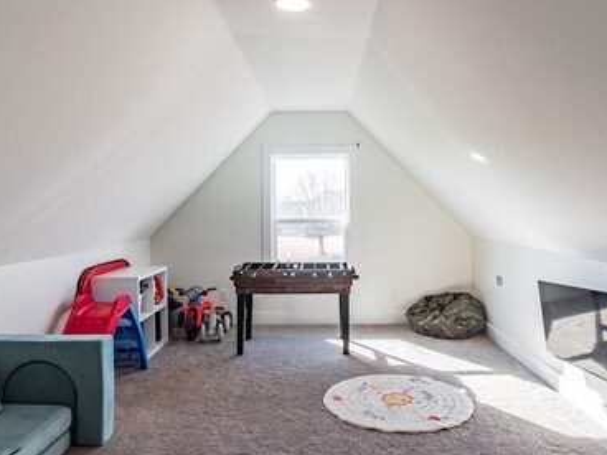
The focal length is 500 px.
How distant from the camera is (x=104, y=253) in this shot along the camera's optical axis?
15.5 feet

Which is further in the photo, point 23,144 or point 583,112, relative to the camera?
point 23,144

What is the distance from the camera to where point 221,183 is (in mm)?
5858

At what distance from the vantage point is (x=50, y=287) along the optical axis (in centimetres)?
382

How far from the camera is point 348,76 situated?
14.0 ft

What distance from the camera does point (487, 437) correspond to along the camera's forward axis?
2963 mm

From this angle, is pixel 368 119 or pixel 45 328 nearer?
pixel 45 328

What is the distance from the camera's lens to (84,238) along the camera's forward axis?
4.06m

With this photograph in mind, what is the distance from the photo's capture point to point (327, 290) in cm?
455

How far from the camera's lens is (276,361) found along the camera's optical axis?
4.44 meters

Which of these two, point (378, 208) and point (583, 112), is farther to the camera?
point (378, 208)

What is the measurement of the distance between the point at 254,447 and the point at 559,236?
241cm

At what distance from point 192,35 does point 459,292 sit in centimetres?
419

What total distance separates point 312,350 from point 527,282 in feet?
6.73

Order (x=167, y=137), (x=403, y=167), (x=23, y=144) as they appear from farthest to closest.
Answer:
(x=403, y=167), (x=167, y=137), (x=23, y=144)

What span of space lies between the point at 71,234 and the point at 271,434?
2102 mm

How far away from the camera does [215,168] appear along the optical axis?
579 centimetres

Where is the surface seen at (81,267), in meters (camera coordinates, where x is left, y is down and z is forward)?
(1.91, 0.35, 4.29)

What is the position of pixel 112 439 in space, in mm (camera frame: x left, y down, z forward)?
(1145, 1275, 2980)

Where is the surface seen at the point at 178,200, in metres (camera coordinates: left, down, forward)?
(1.39, -0.30, 5.55)

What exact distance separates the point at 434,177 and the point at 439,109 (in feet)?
5.72

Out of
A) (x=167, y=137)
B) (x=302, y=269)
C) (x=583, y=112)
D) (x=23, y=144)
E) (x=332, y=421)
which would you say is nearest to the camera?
(x=583, y=112)

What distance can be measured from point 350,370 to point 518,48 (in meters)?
3.02
